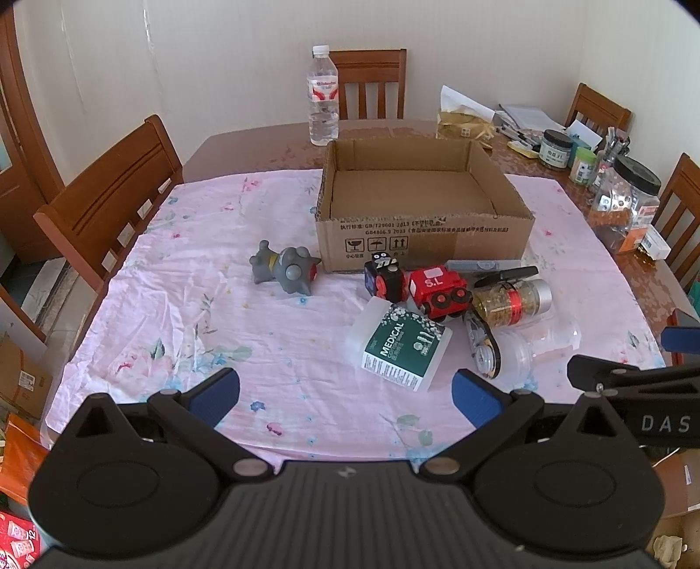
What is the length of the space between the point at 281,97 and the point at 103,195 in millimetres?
1021

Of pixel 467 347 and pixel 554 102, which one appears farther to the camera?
pixel 554 102

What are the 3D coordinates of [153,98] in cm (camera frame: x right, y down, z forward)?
(-90.0, -91.3, 112.7)

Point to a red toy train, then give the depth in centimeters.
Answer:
(440, 289), 29.6 centimeters

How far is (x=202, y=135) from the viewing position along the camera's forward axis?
4.313ft

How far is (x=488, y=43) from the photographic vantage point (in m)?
1.005

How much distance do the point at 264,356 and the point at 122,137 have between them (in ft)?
5.451

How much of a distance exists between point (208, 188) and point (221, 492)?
0.580 meters

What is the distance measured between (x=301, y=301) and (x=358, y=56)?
1198 mm

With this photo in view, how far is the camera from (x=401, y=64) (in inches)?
42.61

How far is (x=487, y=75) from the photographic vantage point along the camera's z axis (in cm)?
112.6

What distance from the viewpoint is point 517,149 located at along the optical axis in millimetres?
624

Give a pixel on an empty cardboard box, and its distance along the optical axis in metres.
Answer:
(427, 243), 0.346 metres

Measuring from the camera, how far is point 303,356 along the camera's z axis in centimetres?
30.9

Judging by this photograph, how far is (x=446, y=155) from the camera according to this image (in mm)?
505

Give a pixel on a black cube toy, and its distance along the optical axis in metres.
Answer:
[385, 276], 0.312 metres

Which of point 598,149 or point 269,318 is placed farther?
point 598,149

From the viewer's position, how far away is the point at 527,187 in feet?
1.678

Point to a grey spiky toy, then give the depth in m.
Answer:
(287,270), 0.342 m

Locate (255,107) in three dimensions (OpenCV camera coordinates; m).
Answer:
(-0.401, -0.830, 1.241)

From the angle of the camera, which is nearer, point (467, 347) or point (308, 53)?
point (467, 347)

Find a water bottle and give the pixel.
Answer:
[323, 103]
